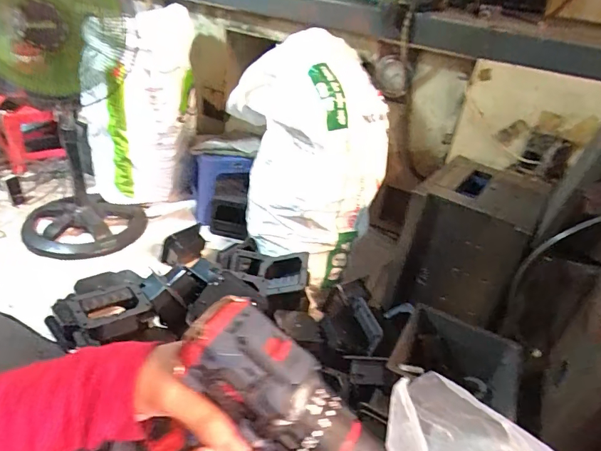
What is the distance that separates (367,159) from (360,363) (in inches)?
23.01

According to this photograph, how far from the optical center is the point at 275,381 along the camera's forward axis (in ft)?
0.837

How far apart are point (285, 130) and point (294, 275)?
419 mm

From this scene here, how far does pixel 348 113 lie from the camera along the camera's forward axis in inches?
48.57

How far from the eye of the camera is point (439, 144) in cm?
142.0

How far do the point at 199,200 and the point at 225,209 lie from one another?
0.901 ft

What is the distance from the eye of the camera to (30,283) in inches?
49.89

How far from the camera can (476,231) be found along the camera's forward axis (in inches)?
40.32

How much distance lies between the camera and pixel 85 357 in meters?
0.309

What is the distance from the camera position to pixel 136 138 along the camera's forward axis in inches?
65.45

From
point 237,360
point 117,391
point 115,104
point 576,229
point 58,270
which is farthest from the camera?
point 115,104

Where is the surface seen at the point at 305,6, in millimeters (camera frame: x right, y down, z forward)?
(19, -873, 1670)

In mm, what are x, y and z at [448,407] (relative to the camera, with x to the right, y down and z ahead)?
(218, 268, 614)

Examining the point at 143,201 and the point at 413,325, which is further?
the point at 143,201

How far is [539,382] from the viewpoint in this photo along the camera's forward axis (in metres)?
0.901

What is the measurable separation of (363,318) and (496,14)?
0.929m

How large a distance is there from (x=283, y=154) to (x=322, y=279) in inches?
15.57

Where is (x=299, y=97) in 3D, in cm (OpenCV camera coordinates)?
(-0.3, -36.8, 120.4)

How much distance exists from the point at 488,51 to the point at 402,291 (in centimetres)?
72.7

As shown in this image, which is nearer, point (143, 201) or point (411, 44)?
point (411, 44)

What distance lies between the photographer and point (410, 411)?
1.899 ft

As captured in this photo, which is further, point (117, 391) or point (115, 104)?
point (115, 104)

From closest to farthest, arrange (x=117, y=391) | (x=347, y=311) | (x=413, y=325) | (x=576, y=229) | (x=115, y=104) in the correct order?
(x=117, y=391) → (x=576, y=229) → (x=413, y=325) → (x=347, y=311) → (x=115, y=104)
